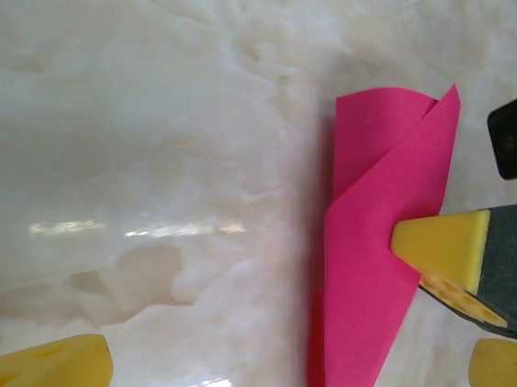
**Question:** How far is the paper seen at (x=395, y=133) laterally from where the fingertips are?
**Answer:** Roughly 1.9 in to the right for the paper.

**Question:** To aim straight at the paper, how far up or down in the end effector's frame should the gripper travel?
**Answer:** Just 1.5 in up.

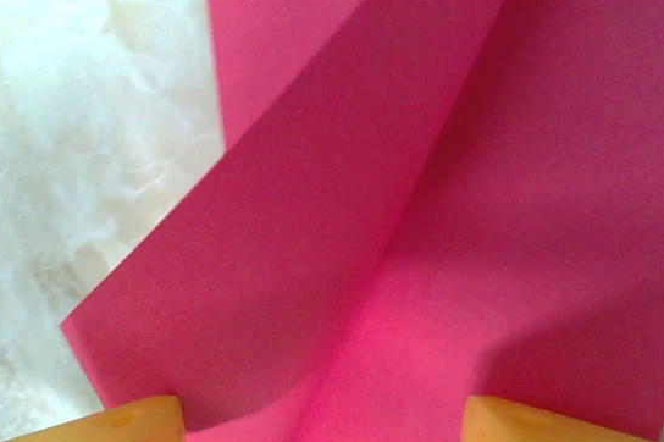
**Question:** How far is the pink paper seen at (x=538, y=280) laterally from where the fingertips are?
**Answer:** Roughly 1.4 in to the right for the pink paper seen at (x=538, y=280).

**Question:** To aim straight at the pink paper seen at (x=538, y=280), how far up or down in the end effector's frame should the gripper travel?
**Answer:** Just 1.3 in up.

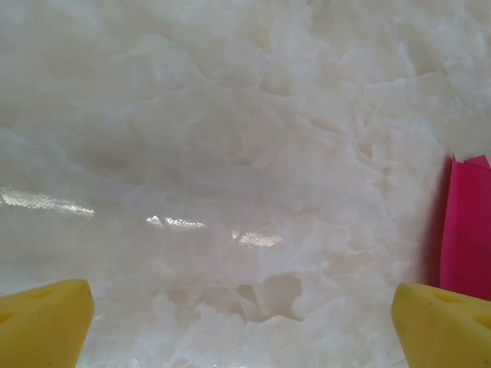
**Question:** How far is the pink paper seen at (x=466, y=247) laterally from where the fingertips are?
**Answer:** Roughly 6.0 in to the right for the pink paper.

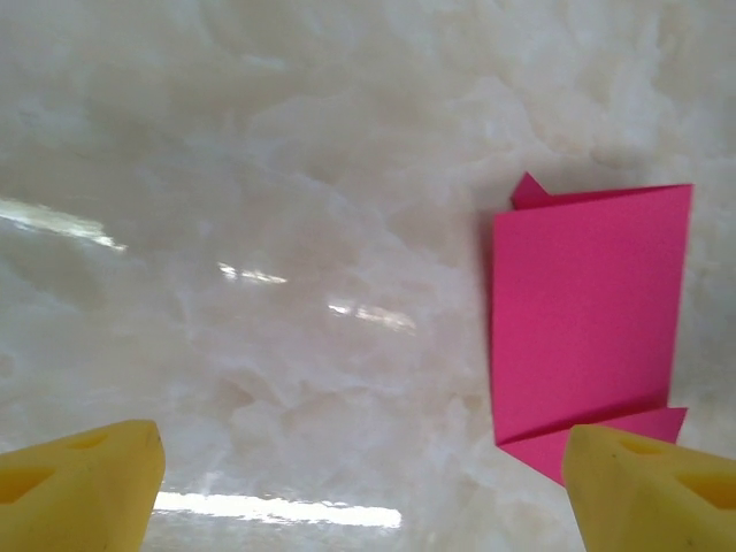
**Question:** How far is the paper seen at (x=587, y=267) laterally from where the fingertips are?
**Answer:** Roughly 3.5 in to the right for the paper.

